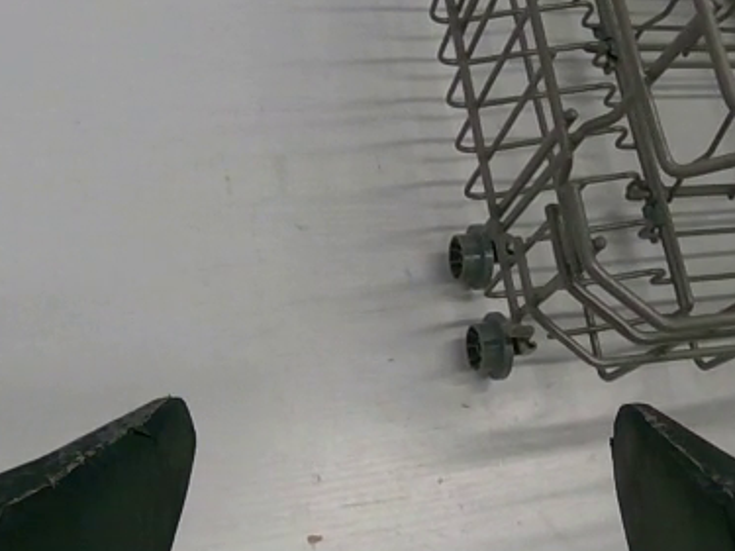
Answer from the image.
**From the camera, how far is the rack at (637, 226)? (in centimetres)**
45.8 centimetres

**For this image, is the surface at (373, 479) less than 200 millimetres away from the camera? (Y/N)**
N

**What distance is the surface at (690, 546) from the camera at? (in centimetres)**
10.0 centimetres

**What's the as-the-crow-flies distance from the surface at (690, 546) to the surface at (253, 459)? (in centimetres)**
30.8 centimetres

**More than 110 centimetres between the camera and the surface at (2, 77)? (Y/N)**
N

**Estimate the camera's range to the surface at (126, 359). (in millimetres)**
396 millimetres

